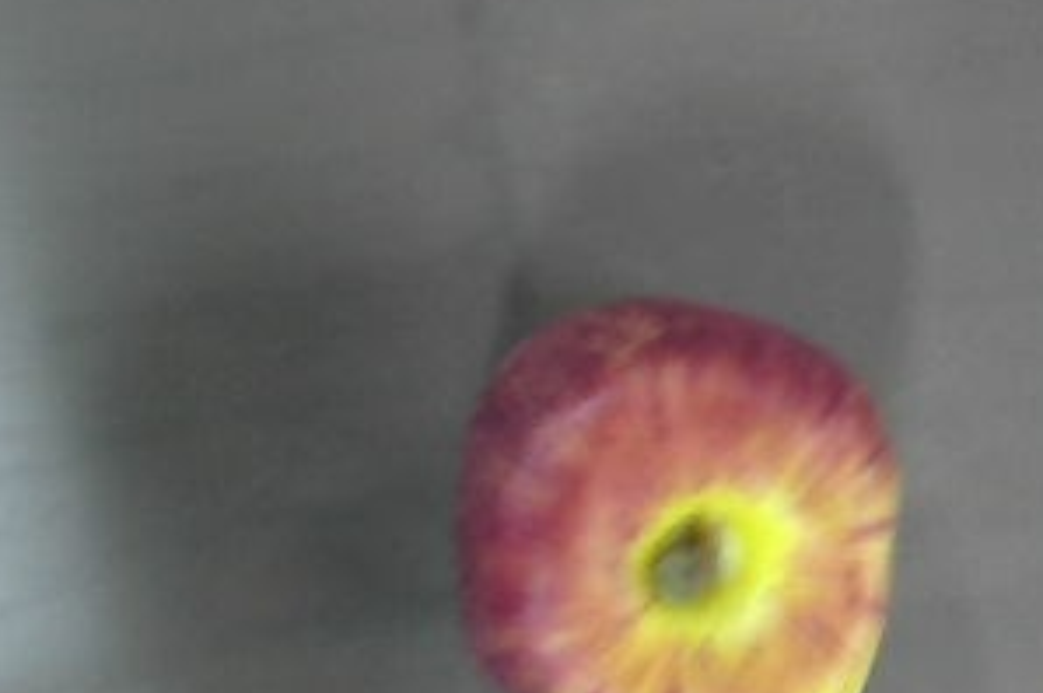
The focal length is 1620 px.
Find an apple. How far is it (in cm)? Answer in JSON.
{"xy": [680, 481], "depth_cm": 25.1}
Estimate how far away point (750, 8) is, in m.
0.295
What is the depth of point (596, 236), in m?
0.302
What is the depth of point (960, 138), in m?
0.301
